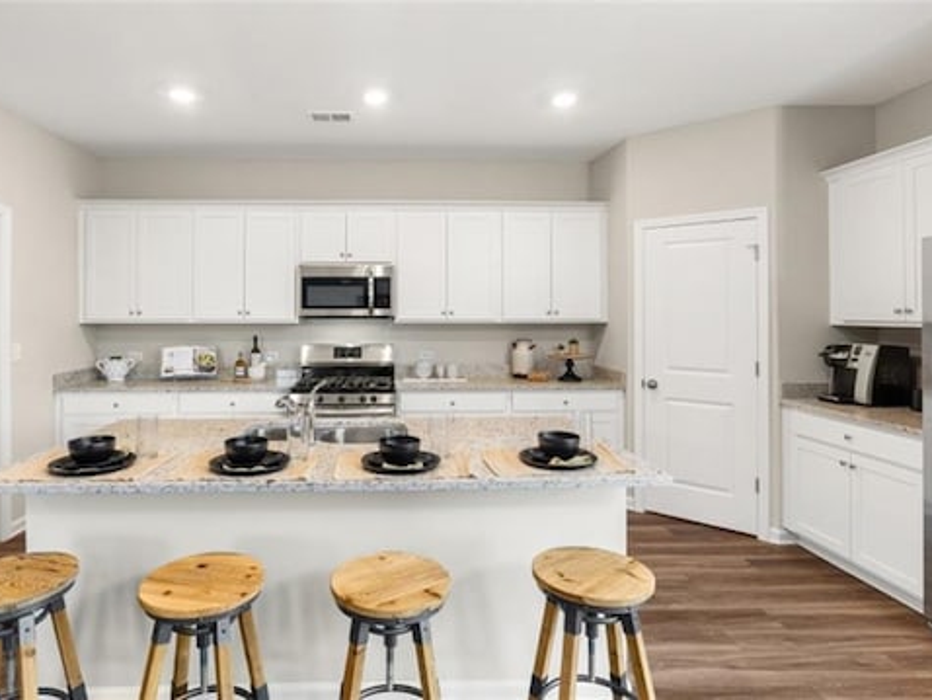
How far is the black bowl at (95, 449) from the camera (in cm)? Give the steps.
Endpoints: (67, 451), (117, 447)
Real size ≈ 16.7 cm
Size in pixels = sqrt((117 - 67)^2 + (451 - 447)^2) = 50 px
Focal length ≈ 570 px
Distance = focal length * real size / size in pixels = 570 * 16.7 / 50 = 190.4 cm
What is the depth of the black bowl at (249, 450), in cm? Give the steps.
Endpoints: (224, 450), (269, 450)
Real size ≈ 14.9 cm
Size in pixels = 269 - 224 = 45 px
Distance = focal length * real size / size in pixels = 570 * 14.9 / 45 = 188.7 cm
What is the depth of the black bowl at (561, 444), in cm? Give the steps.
Endpoints: (537, 445), (580, 445)
Real size ≈ 14.9 cm
Size in pixels = 580 - 537 = 43 px
Distance = focal length * real size / size in pixels = 570 * 14.9 / 43 = 197.5 cm
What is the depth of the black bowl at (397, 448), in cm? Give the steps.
Endpoints: (377, 451), (421, 451)
Real size ≈ 14.9 cm
Size in pixels = 421 - 377 = 44 px
Distance = focal length * real size / size in pixels = 570 * 14.9 / 44 = 193.0 cm
